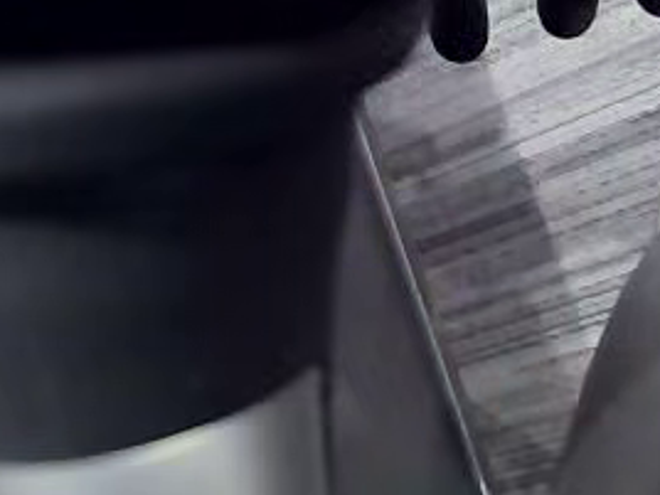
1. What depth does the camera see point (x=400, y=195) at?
About 67.5 cm.
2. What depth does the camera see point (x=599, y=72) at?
About 57.7 cm.
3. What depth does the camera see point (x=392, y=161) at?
About 67.4 cm.
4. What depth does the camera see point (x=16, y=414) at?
About 6.9 cm.
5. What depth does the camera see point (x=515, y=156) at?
About 62.0 cm.
